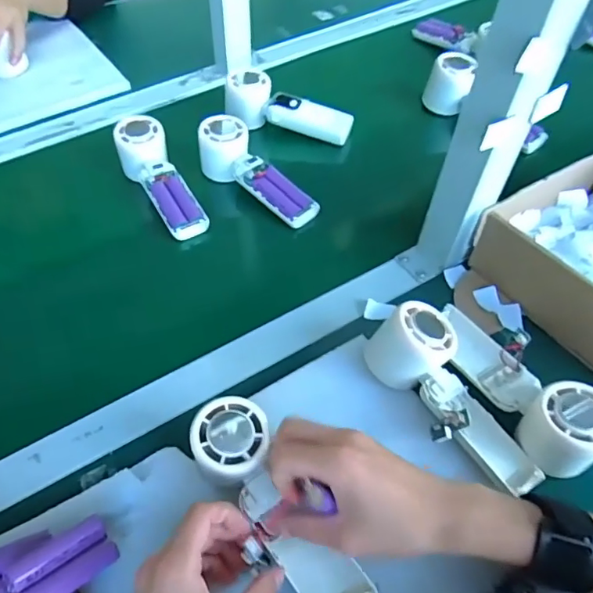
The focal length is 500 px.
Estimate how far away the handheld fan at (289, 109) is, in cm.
64.4
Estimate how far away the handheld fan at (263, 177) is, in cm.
57.5
